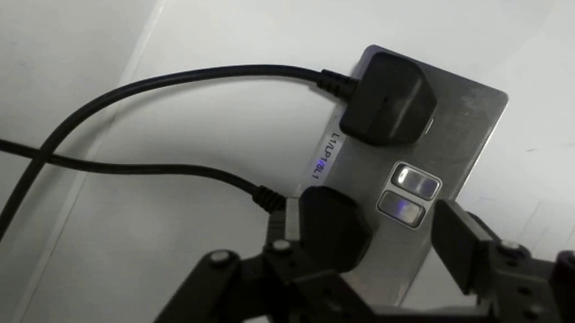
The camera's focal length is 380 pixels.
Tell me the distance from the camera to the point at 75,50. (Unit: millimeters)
roughly 255mm

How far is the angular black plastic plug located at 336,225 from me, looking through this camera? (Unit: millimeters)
roughly 214mm

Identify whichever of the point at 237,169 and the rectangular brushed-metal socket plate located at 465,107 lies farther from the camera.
the point at 237,169

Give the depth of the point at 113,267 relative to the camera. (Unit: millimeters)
roughly 289mm

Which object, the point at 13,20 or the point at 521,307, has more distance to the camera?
the point at 13,20

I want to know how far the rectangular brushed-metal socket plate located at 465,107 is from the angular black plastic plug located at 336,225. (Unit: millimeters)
roughly 97mm

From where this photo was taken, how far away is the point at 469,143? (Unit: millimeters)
roughly 210mm

